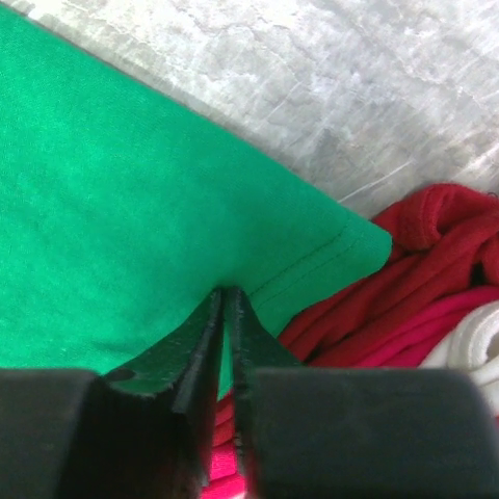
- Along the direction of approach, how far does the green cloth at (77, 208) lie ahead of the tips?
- 0.5 cm.
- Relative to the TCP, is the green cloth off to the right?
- No.
